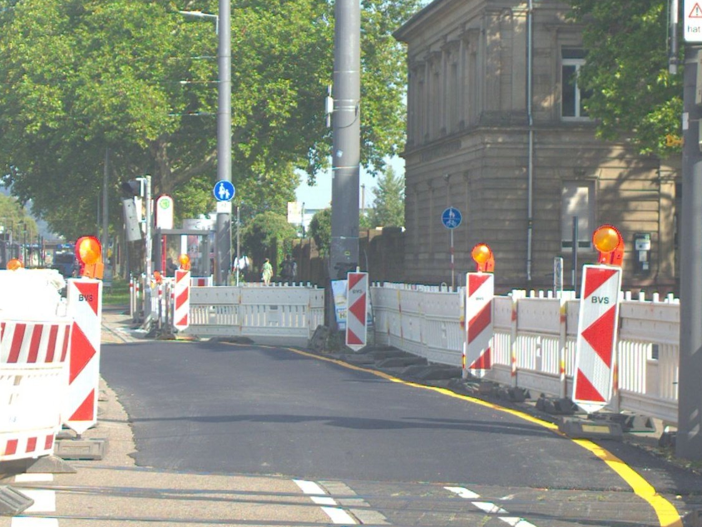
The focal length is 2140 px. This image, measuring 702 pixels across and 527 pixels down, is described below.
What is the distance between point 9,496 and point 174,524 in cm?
109

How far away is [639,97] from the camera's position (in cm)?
5418

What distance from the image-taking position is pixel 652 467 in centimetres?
1427

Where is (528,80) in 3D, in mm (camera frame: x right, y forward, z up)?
(5207, 63284, 5329)

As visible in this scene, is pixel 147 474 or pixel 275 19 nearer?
pixel 147 474

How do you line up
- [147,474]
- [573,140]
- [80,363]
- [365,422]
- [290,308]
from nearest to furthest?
[147,474] < [80,363] < [365,422] < [290,308] < [573,140]

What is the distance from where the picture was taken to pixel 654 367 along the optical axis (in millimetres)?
17629

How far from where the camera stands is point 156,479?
13652 millimetres

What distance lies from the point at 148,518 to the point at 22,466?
8.85ft

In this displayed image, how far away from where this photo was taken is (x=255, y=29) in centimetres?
7650

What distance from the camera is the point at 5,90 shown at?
78998mm

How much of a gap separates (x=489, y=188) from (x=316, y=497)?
53.9 m

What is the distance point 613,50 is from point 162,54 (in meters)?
23.1

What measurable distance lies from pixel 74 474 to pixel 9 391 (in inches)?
82.3

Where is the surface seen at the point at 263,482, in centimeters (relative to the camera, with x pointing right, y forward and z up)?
(-55, 1352, -138)

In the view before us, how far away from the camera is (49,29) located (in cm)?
7671

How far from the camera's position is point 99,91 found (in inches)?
2937

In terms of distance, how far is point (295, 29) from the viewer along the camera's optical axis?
79614mm

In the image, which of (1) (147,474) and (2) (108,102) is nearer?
(1) (147,474)

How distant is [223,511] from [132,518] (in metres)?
0.60

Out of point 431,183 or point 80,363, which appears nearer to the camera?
point 80,363

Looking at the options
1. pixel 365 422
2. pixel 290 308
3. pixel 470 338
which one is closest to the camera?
pixel 365 422

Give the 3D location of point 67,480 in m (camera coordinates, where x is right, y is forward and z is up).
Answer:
(-1.81, 13.60, -1.38)
